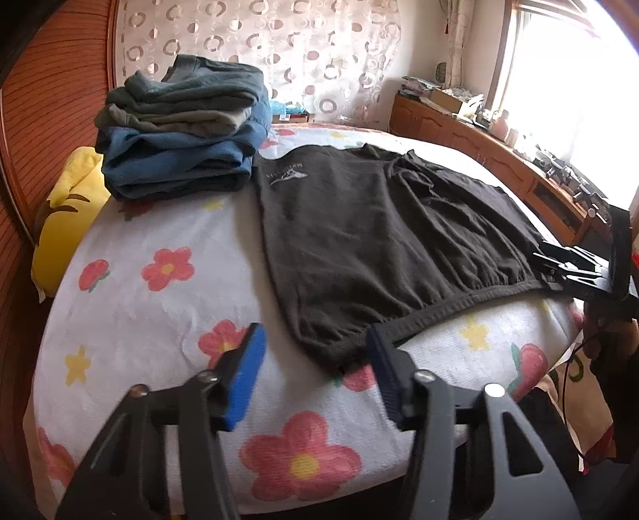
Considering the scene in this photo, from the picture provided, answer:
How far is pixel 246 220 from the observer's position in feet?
0.659

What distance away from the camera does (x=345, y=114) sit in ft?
5.989

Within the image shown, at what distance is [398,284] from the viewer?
0.158 metres

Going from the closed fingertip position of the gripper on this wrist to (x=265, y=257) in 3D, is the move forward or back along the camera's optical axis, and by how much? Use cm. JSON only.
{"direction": "forward", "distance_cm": 4.3}

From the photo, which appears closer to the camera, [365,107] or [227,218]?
[227,218]

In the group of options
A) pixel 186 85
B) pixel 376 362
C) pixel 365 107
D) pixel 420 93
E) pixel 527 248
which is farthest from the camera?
pixel 365 107

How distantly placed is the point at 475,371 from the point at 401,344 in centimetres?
5.8

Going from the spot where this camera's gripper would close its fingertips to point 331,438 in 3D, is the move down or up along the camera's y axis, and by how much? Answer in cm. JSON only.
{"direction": "down", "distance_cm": 4.8}

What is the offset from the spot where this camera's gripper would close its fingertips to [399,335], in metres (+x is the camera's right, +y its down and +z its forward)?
(0.048, 0.005, 0.003)

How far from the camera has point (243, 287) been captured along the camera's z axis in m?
0.153

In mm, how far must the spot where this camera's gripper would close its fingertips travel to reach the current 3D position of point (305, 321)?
9

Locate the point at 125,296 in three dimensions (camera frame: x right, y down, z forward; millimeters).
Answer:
(-135, 21, 133)

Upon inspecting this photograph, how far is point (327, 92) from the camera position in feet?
5.465

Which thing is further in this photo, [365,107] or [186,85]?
[365,107]

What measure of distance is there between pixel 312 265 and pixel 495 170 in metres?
1.555

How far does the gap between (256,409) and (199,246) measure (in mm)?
127

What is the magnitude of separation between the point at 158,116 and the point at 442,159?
468mm

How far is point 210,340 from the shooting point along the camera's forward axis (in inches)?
4.93

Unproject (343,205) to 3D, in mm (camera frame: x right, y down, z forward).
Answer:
(24, -56, 223)

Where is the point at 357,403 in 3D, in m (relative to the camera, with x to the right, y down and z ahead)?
(0.021, 0.071, 0.111)

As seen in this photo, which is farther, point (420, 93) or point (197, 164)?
point (420, 93)

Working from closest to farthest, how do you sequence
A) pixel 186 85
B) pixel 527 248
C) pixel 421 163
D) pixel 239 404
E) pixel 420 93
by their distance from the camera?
pixel 239 404
pixel 186 85
pixel 527 248
pixel 421 163
pixel 420 93

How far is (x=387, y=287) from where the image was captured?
0.516 ft

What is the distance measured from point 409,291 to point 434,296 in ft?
0.069

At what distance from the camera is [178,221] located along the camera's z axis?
7.51 inches

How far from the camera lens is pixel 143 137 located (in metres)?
0.147

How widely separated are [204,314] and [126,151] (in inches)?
6.32
